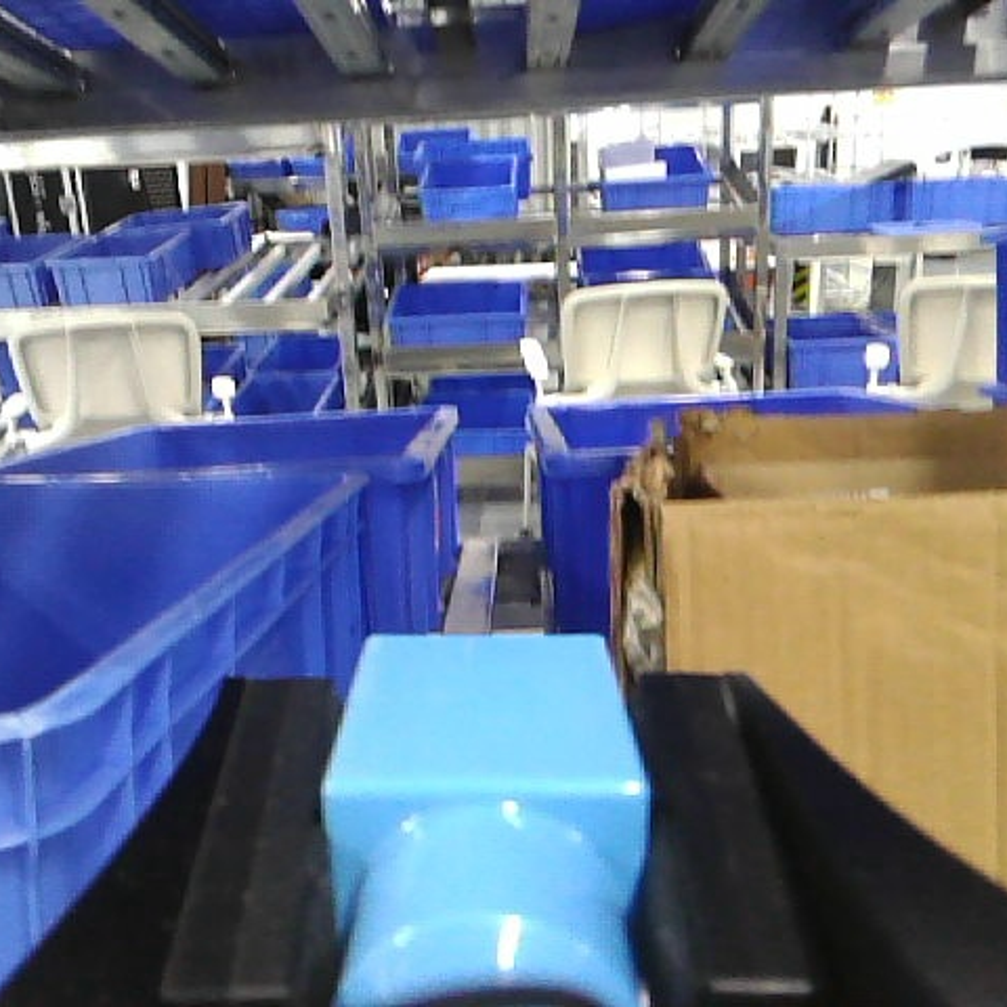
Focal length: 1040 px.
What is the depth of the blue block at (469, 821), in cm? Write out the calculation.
Physical size: about 2.8 cm
Edge pixels: (326, 821), (647, 821)
Size in the image = 647 - 326 = 321 px
Distance from the camera = focal length * physical size / size in the image = 1040 * 2.8 / 321 = 9.1 cm
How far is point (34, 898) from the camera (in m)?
0.257
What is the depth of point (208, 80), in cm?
89.5
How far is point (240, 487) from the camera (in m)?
0.630
